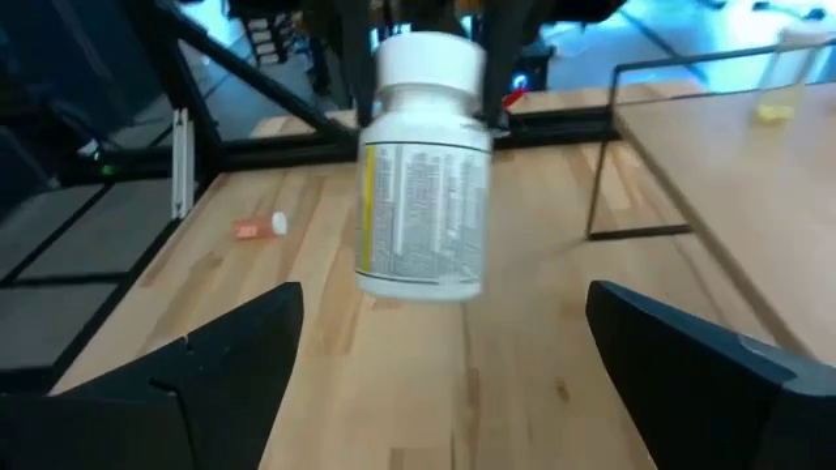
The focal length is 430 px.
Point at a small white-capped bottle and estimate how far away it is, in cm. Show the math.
Pixel: (807, 34)
Endpoints: (768, 60), (806, 78)
Span in the image = sqrt((806 - 768)^2 + (78 - 60)^2) = 42 px
Real span ≈ 2.6 cm
Depth = focal length * real span / span in the image = 430 * 2.6 / 42 = 26.6 cm
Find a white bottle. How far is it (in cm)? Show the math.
Pixel: (425, 144)
Endpoints: (416, 300), (432, 32)
Span in the image = sqrt((432 - 416)^2 + (300 - 32)^2) = 268 px
Real span ≈ 9.1 cm
Depth = focal length * real span / span in the image = 430 * 9.1 / 268 = 14.6 cm
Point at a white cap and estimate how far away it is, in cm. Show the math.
Pixel: (427, 58)
Endpoints: (378, 57), (484, 66)
Span in the image = sqrt((484 - 378)^2 + (66 - 57)^2) = 106 px
Real span ≈ 3.8 cm
Depth = focal length * real span / span in the image = 430 * 3.8 / 106 = 15.4 cm
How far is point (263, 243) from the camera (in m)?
0.503
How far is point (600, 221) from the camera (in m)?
0.453
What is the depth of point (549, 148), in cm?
57.9
